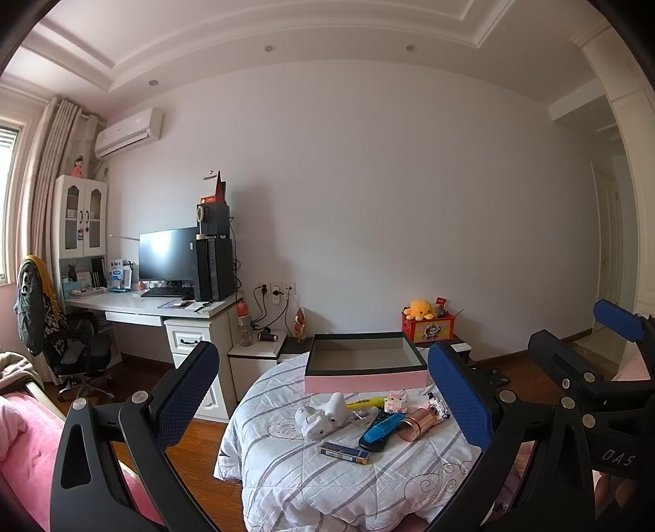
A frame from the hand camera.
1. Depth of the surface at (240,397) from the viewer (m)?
1.358
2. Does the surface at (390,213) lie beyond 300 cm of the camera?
no
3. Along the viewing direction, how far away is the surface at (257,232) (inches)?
64.6
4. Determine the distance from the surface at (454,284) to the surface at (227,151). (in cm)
190.1
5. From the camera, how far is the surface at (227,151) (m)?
1.609
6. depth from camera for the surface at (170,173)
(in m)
1.634
